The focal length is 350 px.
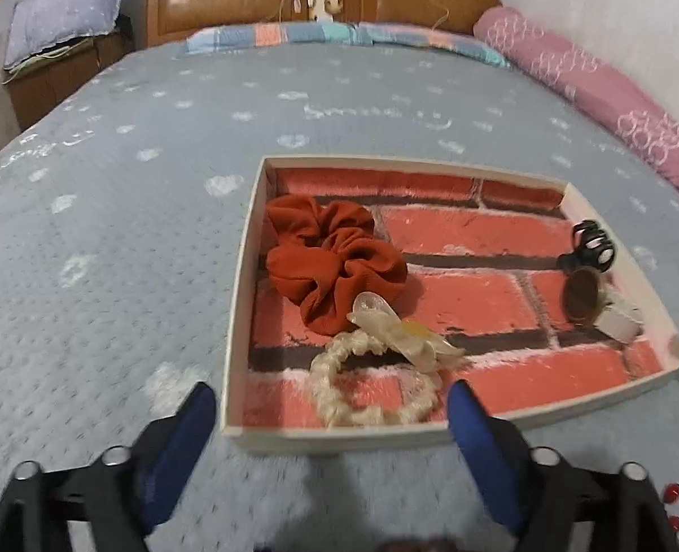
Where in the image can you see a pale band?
(324, 388)

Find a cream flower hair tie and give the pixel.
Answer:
(375, 370)

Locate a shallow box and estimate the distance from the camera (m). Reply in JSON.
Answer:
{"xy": [329, 438], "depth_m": 0.133}

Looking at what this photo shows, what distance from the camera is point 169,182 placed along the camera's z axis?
330 mm

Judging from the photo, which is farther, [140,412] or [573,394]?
[573,394]

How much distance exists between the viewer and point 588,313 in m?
0.20

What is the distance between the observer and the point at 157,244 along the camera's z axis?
260 millimetres

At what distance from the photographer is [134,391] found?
0.17 m

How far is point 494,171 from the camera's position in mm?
318

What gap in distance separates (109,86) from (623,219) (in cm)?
118.2

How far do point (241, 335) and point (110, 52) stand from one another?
1715 millimetres

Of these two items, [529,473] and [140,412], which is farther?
[140,412]

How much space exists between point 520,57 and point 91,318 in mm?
1574

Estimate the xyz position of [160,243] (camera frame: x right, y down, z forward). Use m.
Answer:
(-0.147, -0.028, 0.260)

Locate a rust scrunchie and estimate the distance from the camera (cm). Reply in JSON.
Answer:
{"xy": [329, 260], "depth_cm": 20.2}

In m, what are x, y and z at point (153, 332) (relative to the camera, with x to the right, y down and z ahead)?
(-0.120, 0.035, 0.200)

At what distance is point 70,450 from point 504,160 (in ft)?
1.76

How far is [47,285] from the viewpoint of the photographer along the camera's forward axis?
21.6 cm

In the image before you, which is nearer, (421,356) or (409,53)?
(421,356)

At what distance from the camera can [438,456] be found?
0.16 meters

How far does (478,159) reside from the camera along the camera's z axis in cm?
40.8
